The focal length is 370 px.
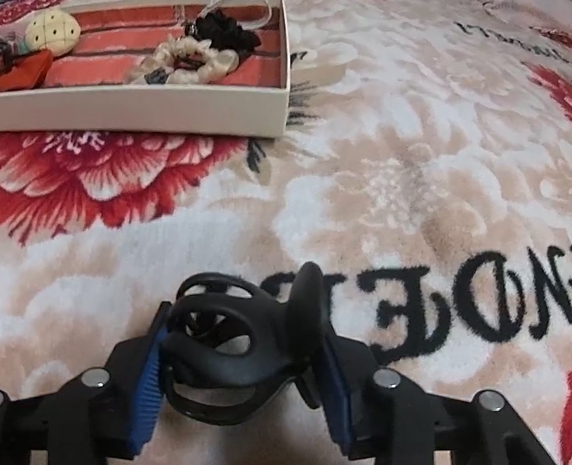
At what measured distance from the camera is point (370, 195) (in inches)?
7.87

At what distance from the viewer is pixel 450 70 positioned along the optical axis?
32.3cm

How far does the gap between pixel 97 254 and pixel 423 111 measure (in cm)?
24.5

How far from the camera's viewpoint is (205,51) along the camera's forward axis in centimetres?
24.8

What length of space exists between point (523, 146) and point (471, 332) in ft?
0.62

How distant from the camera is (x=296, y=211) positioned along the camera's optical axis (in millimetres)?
188

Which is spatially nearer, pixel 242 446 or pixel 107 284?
pixel 242 446

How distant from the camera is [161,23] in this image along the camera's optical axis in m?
0.36

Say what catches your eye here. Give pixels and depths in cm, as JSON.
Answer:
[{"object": "bed", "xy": [415, 192], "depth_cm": 20.2}]

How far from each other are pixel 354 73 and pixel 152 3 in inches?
10.04

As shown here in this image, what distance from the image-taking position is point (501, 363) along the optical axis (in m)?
0.13

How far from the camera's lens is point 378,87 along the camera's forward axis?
277 mm

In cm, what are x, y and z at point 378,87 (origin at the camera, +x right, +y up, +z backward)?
(7.8, 11.6, -27.7)

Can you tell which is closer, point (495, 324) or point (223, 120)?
point (495, 324)

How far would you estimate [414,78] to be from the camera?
296 millimetres

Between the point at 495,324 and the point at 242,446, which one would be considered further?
the point at 495,324

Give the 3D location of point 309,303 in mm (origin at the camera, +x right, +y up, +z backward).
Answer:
(6, -18, -92)

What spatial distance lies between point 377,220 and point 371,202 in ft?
0.04
